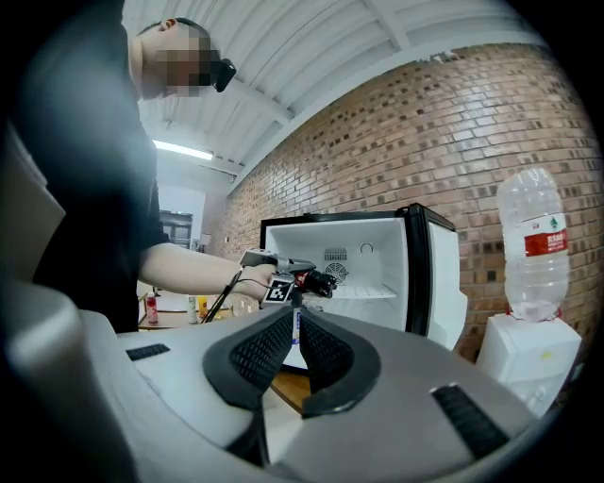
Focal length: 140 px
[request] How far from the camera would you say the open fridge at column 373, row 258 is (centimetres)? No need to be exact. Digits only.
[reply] 50
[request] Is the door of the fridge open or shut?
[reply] Open
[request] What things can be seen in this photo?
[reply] There is a person in a dark top holding a gripper device, a small fridge, a large clear water jug on a white dispenser, some small bottles, a brick wall, a ceiling light and the gripper's jaws.
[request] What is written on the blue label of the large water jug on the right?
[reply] The label on the large water jug is red and white, not blue.
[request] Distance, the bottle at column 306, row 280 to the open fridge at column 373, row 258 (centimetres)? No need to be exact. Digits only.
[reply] 31
